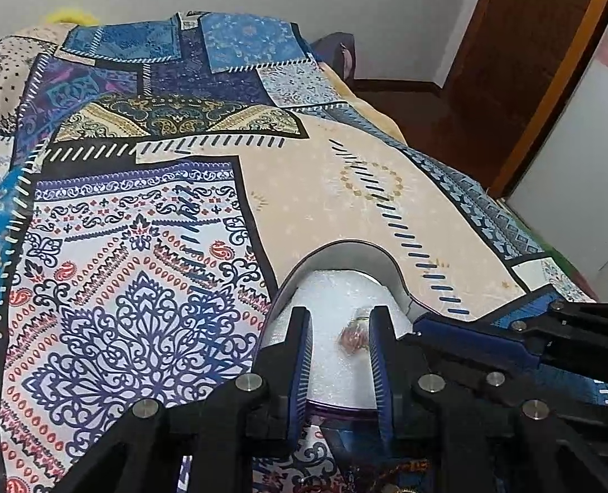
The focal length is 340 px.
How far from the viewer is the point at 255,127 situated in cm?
30.0

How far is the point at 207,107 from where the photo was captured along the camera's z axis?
0.306 m

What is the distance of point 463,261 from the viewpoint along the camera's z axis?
0.228 metres

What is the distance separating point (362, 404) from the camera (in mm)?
134

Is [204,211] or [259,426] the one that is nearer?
[259,426]

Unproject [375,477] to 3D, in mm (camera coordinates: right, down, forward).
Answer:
(31, 113, 136)

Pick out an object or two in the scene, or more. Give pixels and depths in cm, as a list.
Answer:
- door (537, 11): 111.4 cm

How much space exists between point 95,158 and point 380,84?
190.4 cm

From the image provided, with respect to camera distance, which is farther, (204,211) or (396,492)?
(204,211)

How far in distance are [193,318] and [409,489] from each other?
147mm

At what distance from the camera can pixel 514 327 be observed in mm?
123

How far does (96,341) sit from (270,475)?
0.114m

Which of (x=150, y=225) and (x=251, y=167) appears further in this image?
(x=251, y=167)

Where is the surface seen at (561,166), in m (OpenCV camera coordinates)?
(0.850, -0.261, 0.879)

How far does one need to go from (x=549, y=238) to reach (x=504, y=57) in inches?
43.81

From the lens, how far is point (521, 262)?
237mm

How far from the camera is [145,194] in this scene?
227 millimetres

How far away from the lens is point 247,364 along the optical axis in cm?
17.2
